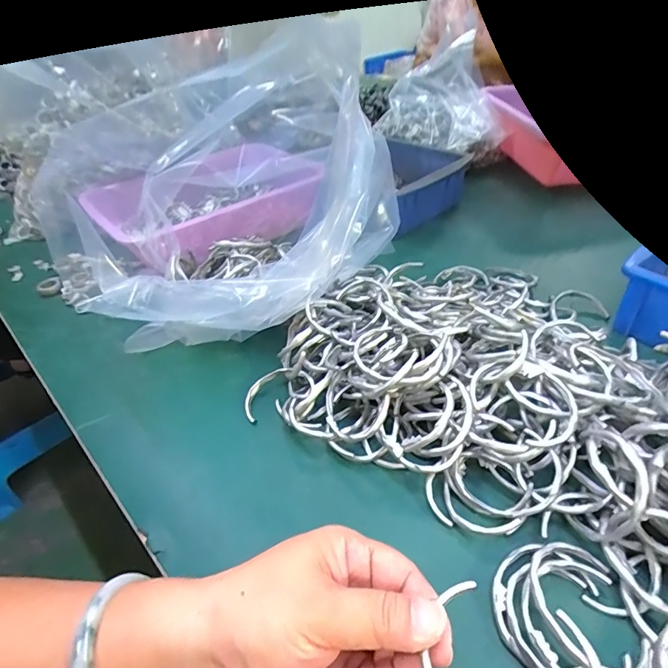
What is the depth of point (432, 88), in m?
0.68
